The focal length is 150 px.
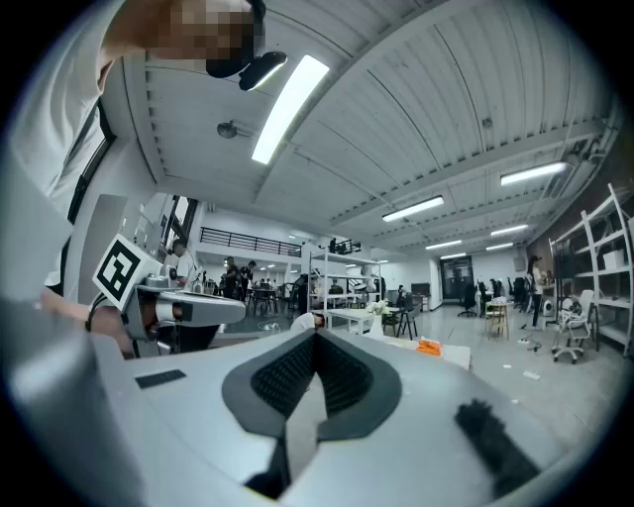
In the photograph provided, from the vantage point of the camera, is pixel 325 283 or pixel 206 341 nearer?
pixel 206 341

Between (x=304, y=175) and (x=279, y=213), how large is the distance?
1127mm

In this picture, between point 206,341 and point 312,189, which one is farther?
point 312,189

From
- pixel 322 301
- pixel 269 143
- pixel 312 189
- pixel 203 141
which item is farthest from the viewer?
pixel 322 301

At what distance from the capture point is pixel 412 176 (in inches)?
82.77

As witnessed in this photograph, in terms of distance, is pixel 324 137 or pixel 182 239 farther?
pixel 182 239

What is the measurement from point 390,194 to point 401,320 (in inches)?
107.64

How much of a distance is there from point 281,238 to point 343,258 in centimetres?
304.6

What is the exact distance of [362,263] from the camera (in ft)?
13.07

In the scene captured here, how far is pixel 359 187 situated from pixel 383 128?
1.20 m

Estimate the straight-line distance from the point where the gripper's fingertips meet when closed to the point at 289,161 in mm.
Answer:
2356

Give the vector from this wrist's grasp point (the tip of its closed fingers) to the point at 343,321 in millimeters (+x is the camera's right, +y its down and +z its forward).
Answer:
(575, 1643, 3478)

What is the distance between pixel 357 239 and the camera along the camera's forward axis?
4.49 meters

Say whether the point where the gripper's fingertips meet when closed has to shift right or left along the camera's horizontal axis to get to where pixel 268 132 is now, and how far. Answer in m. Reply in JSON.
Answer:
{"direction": "left", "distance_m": 0.479}

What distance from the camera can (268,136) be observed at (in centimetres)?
115.2

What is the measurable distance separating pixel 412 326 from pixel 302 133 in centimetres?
464.6

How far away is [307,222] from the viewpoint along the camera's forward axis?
3.49 metres

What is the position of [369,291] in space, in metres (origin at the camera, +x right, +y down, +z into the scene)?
(1.213, 0.926, 3.598)

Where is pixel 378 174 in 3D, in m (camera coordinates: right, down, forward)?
(0.947, -1.317, 2.167)

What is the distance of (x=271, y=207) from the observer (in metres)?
2.94

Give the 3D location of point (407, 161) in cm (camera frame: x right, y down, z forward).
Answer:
(128.7, -138.8, 181.0)

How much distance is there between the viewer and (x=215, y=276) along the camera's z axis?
524.1 cm

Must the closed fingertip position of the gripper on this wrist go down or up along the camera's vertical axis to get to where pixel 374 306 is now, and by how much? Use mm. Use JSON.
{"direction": "down", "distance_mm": 328}

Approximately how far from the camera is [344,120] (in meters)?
1.31

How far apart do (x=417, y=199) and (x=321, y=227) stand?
2.30 m

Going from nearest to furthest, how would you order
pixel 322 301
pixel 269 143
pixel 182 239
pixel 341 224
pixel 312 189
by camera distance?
pixel 269 143 < pixel 312 189 < pixel 322 301 < pixel 341 224 < pixel 182 239

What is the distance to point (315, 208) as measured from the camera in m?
3.26
